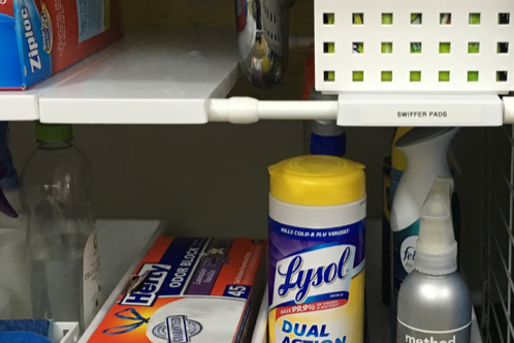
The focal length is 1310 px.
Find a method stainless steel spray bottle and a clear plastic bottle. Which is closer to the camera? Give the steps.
Method stainless steel spray bottle: pixel (434, 299), depth: about 117.3 cm
Clear plastic bottle: pixel (61, 227), depth: about 137.9 cm
Compare the depths: 117.3 < 137.9
Closer: method stainless steel spray bottle
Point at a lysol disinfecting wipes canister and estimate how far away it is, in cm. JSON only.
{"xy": [316, 266], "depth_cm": 118.1}
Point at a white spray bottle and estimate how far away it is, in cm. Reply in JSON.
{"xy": [413, 194], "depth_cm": 127.8}
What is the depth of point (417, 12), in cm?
112.5
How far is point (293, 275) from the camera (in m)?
1.186
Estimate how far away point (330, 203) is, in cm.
117.3
